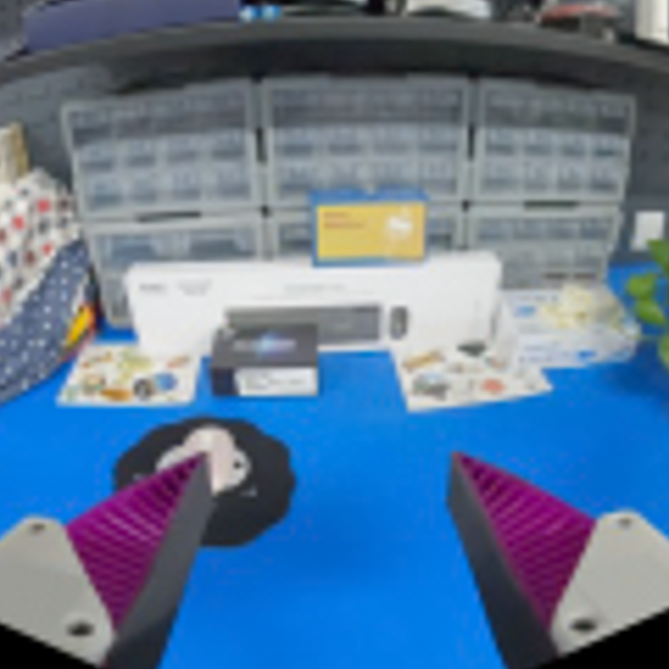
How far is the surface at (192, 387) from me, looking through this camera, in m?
~0.670 m

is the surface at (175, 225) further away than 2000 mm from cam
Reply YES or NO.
NO

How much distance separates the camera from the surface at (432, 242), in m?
~0.712 m

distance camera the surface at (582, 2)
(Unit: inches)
~19.5 in

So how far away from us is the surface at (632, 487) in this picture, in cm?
~48.4 cm

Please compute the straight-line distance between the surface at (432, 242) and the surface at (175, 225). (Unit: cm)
~38.3 cm

